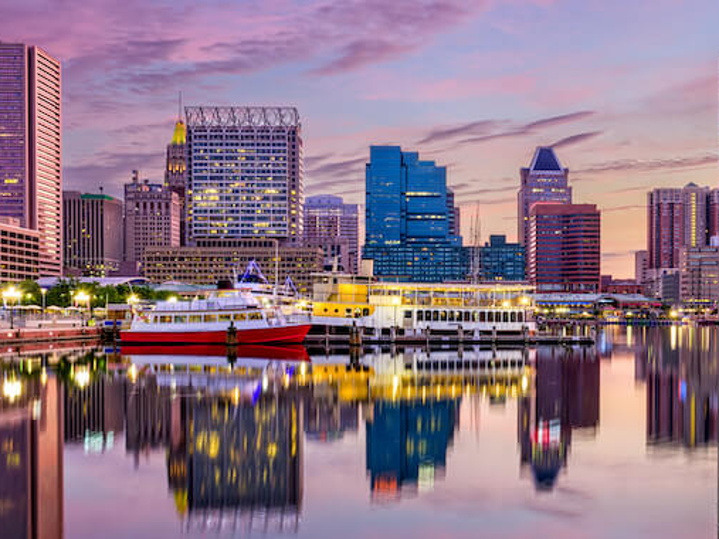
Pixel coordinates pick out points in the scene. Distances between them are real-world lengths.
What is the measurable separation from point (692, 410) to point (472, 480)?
29.5 m

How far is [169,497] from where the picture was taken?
40561mm

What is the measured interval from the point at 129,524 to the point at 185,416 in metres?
27.4

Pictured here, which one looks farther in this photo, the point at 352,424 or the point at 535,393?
the point at 535,393

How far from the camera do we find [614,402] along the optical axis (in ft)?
235

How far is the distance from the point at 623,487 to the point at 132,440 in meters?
27.3

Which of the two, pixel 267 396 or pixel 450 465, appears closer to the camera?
pixel 450 465

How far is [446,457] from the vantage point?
49.5 meters

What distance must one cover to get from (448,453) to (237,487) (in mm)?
12963

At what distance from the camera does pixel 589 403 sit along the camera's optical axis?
70.6 meters

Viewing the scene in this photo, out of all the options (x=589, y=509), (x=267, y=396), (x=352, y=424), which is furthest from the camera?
(x=267, y=396)

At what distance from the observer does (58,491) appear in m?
41.6

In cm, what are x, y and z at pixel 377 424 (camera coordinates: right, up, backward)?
(125, -969, -6015)

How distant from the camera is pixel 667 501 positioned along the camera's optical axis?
37.9m

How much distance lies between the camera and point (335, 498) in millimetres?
40095

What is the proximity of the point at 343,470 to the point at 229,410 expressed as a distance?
821 inches

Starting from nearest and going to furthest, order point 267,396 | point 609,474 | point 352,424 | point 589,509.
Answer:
1. point 589,509
2. point 609,474
3. point 352,424
4. point 267,396

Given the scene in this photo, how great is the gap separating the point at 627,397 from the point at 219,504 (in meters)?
44.8

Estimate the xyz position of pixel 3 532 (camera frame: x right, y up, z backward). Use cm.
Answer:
(-1231, -913, -3518)

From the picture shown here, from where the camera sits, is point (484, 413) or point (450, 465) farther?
point (484, 413)

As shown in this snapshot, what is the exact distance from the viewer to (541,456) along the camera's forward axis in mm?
49674

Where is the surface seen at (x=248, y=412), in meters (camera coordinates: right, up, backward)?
(-7.21, -9.42, -64.70)

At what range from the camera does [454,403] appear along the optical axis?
70.4m
